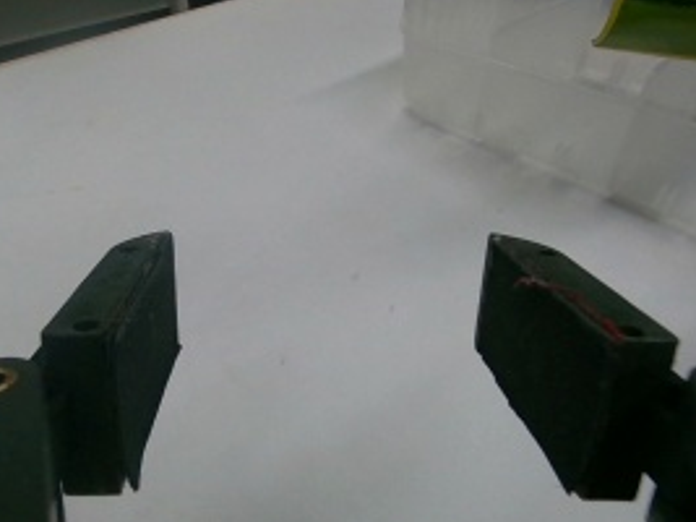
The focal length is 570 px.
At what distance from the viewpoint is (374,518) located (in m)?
0.173

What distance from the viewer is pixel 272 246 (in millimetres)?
257

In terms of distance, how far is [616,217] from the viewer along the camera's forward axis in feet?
0.943

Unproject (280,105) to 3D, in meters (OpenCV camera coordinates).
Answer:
(-0.044, -0.099, 0.355)

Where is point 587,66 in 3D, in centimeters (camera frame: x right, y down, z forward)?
(15.4, -12.7, 38.6)

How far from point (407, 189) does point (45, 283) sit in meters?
0.180

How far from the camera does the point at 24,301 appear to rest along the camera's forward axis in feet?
0.726

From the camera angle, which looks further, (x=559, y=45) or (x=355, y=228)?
(x=559, y=45)

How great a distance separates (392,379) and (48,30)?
1.653 meters

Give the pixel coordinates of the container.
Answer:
[621, 126]

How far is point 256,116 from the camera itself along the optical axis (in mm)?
345

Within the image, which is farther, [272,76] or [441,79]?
[272,76]

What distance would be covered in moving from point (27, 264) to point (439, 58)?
0.770ft

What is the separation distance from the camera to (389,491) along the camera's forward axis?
179 millimetres

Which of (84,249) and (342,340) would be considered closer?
(342,340)

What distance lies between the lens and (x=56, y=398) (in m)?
0.065

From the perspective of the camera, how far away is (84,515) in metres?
0.163

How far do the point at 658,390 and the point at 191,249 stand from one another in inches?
8.27
